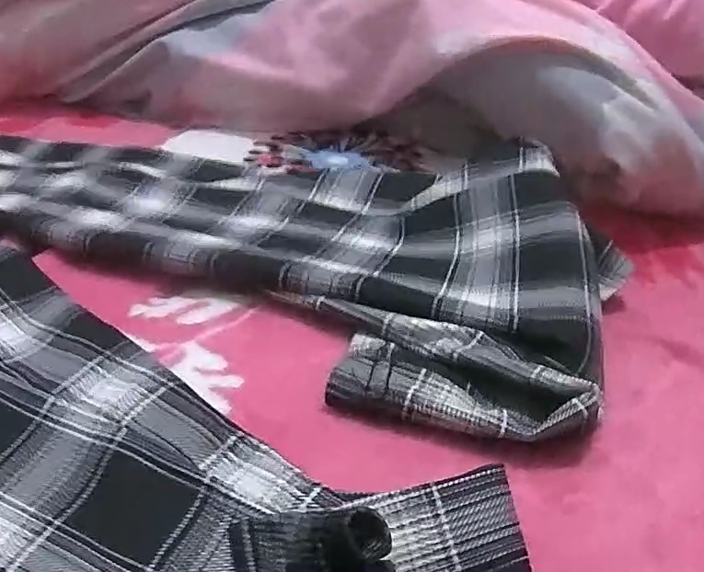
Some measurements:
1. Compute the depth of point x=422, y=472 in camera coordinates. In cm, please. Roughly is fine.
21 cm
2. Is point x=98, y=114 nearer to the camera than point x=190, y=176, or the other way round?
point x=190, y=176
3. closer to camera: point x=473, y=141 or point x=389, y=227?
point x=389, y=227
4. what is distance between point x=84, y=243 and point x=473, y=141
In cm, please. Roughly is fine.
33 cm
